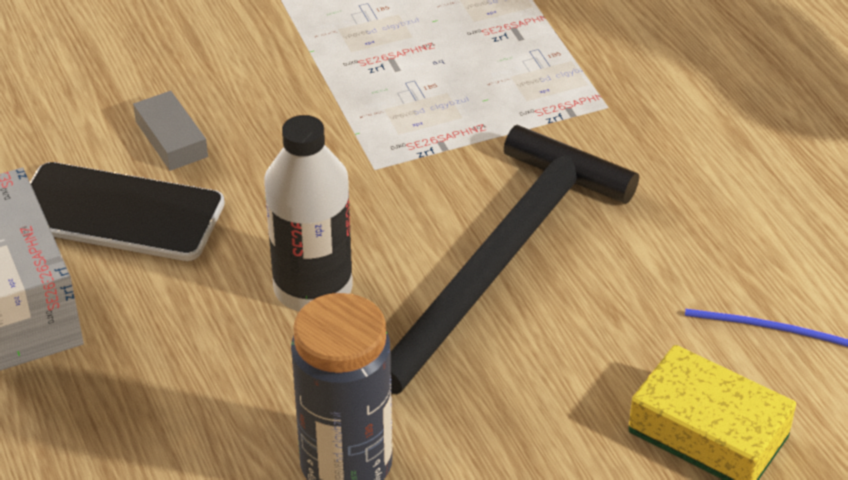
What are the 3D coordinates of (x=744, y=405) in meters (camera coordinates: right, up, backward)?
(0.222, -0.114, -1.288)

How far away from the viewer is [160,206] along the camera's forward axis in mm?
1473

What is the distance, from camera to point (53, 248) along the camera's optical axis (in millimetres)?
1348

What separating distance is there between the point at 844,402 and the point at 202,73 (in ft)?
2.02

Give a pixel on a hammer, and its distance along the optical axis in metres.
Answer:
(508, 239), 1.424 metres

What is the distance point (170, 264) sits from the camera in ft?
4.72

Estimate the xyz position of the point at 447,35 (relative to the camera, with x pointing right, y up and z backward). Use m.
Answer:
(0.021, 0.180, -1.638)

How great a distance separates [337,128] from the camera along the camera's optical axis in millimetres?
1551

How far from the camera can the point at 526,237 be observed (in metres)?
1.44

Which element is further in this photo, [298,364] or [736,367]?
[736,367]

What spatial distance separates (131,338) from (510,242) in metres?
0.29

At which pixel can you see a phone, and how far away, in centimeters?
(126, 210), 147.0 centimeters

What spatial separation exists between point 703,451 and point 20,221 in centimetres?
52.1

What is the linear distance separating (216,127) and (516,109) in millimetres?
252

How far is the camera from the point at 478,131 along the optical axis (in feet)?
5.08

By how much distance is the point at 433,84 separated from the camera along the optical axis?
5.218 ft

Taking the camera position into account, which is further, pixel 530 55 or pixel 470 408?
pixel 530 55

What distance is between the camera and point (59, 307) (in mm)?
1344

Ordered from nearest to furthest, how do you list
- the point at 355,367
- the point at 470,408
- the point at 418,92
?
the point at 355,367, the point at 470,408, the point at 418,92
